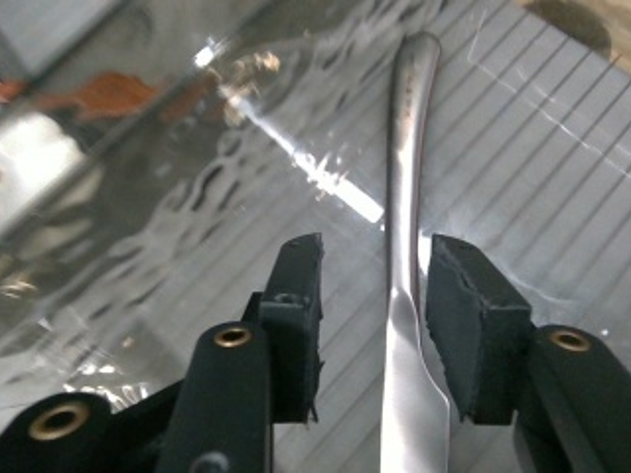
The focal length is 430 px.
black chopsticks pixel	not in the image
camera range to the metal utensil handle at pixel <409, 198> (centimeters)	16
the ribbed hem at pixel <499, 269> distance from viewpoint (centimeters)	not in the image
